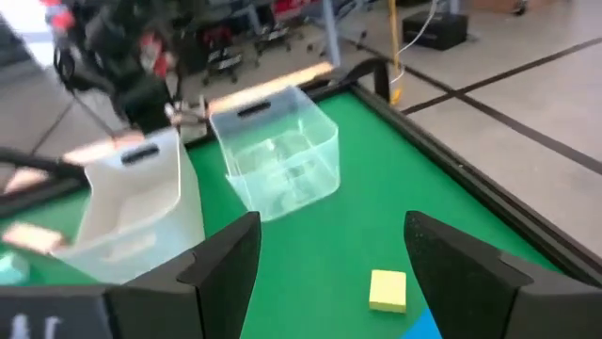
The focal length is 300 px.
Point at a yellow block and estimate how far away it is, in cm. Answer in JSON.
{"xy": [388, 290], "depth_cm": 25.6}
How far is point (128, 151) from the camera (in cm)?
43.9
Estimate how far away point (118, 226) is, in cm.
42.1
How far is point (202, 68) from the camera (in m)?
3.435
